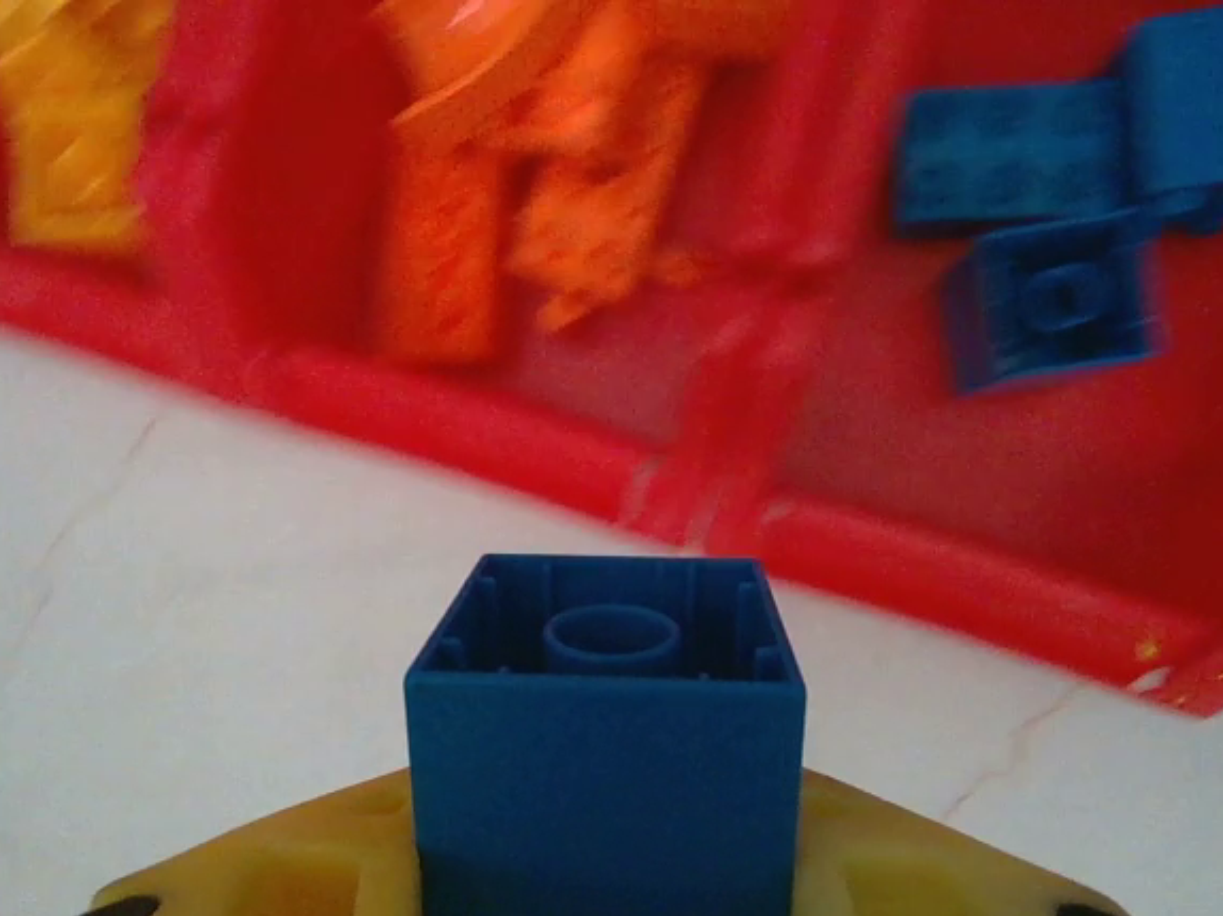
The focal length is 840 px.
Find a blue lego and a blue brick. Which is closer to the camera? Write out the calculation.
Blue lego: pixel (606, 708), depth ≈ 6.5 cm
Blue brick: pixel (989, 158), depth ≈ 19.9 cm
Depths: 6.5 < 19.9
Closer: blue lego
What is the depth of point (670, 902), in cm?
6.8
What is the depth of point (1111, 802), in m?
0.21
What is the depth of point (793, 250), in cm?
14.8
